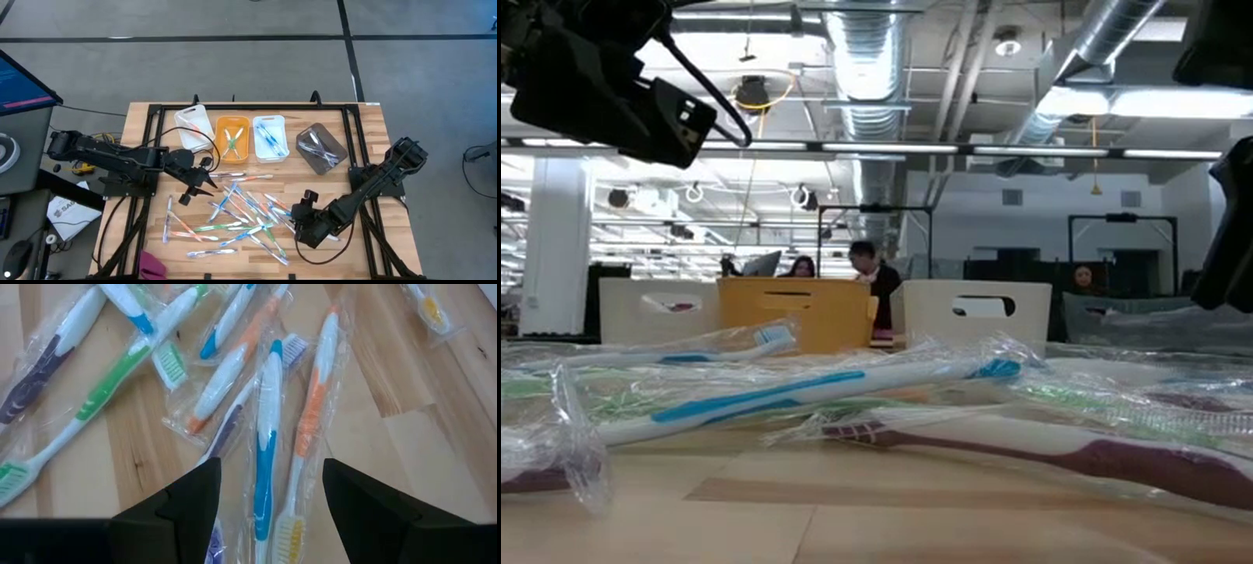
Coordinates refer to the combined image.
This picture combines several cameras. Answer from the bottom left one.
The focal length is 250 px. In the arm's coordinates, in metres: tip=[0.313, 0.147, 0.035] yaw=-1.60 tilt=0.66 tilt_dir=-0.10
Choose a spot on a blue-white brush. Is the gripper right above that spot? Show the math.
Blue-white brush: pixel (264, 440)
Going straight down, the gripper lands at: (263, 476)
Offset right in the picture ≈ 0.000 m
Offset up in the picture ≈ 0.020 m
Picture right, in the arm's axes = (cos(yaw), sin(yaw)) = (cos(-1.60), sin(-1.60)) = (-0.029, -1.000)
Picture up, in the arm's axes = (-sin(yaw), cos(yaw)) = (1.000, -0.029)
Move = offset right × picture right + offset up × picture up = 0.000 × (-0.029, -1.000) + 0.020 × (1.000, -0.029) = (0.020, -0.001) m
Target = tip + move = (0.313, 0.147) + (0.020, -0.001) = (0.333, 0.146) m
Distance to move = √(0.020² + (-0.001)²) = 0.02002 m
Lined up (within 0.02 m)? 0.02002 ≥ 0.02, so no
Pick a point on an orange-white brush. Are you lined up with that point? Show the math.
Orange-white brush: pixel (311, 432)
Going straight down, the gripper lands at: (263, 476)
Offset right in the picture ≈ 0.033 m
Offset up in the picture ≈ 0.029 m
Picture right, in the arm's axes = (cos(yaw), sin(yaw)) = (cos(-1.60), sin(-1.60)) = (-0.029, -1.000)
Picture up, in the arm's axes = (-sin(yaw), cos(yaw)) = (1.000, -0.029)
Move = offset right × picture right + offset up × picture up = 0.033 × (-0.029, -1.000) + 0.029 × (1.000, -0.029) = (0.028, -0.034) m
Target = tip + move = (0.313, 0.147) + (0.028, -0.034) = (0.341, 0.113) m
Distance to move = √(0.028² + (-0.034)²) = 0.044 m
Lined up (within 0.02 m)? 0.044 ≥ 0.02, so no
